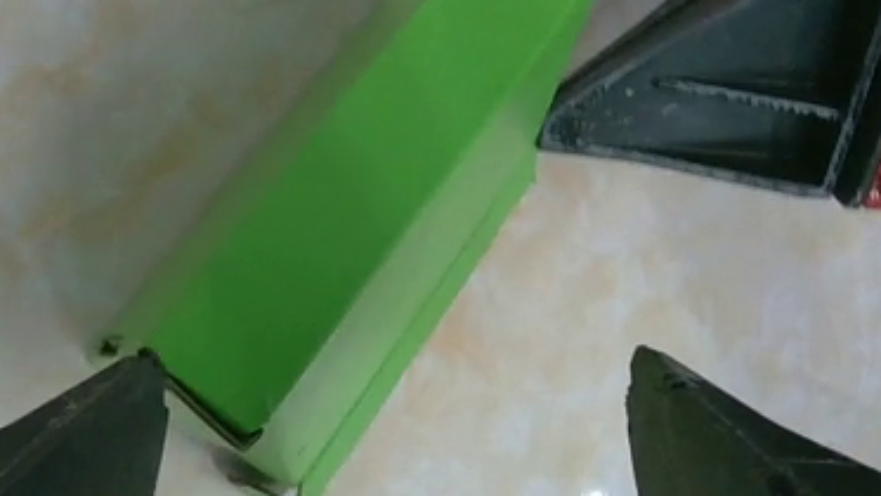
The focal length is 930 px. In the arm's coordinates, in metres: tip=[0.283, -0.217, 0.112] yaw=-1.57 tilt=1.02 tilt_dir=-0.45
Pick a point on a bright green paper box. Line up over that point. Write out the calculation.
Bright green paper box: pixel (329, 258)
Spot straight below the gripper: (318, 364)
Offset right in the picture ≈ 0.003 m
Offset up in the picture ≈ 0.019 m
Picture right, in the arm's axes = (cos(yaw), sin(yaw)) = (cos(-1.57), sin(-1.57)) = (0.001, -1.000)
Picture up, in the arm's axes = (-sin(yaw), cos(yaw)) = (1.000, 0.001)
Move = offset right × picture right + offset up × picture up = 0.003 × (0.001, -1.000) + 0.019 × (1.000, 0.001) = (0.019, -0.003) m
Target = tip + move = (0.283, -0.217) + (0.019, -0.003) = (0.302, -0.220) m
Length of the move = √(0.019² + (-0.003)²) = 0.019 m
Already lined up (within 0.02 m)? 0.019 < 0.02, so yes
